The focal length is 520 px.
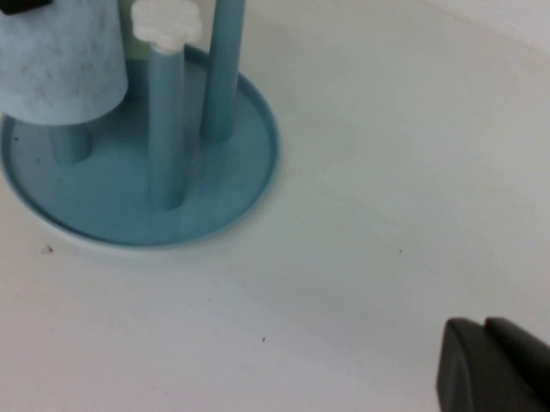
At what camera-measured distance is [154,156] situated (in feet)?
1.014

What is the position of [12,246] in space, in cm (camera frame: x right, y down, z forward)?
(-15.7, 1.8, 31.6)

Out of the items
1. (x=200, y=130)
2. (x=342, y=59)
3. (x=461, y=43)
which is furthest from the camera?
(x=461, y=43)

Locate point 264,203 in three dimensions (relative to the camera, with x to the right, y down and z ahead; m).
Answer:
(-0.006, -0.010, 0.368)

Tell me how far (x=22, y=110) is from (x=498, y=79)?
0.414m

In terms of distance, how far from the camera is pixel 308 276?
34.4cm

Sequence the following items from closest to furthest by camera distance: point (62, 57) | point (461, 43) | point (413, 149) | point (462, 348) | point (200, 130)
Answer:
point (462, 348) → point (62, 57) → point (200, 130) → point (413, 149) → point (461, 43)

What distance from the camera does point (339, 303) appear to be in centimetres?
33.8

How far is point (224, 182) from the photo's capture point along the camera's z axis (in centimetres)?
36.9

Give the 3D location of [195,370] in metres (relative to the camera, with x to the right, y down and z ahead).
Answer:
(-0.044, 0.087, 0.298)

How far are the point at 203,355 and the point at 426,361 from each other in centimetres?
13.9

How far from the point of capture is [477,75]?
49.4 centimetres

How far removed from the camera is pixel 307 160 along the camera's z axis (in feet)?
1.306

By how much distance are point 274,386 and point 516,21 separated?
44.9 cm

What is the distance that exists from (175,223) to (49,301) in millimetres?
88

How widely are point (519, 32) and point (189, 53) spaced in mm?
344

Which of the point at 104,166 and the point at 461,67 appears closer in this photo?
the point at 104,166

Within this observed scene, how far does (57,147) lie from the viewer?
1.127 ft

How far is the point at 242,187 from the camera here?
369 mm

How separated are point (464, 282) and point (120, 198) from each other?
242 mm

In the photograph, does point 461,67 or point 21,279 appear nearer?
point 21,279

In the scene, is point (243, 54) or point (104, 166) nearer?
point (104, 166)

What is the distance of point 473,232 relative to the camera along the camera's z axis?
0.391m
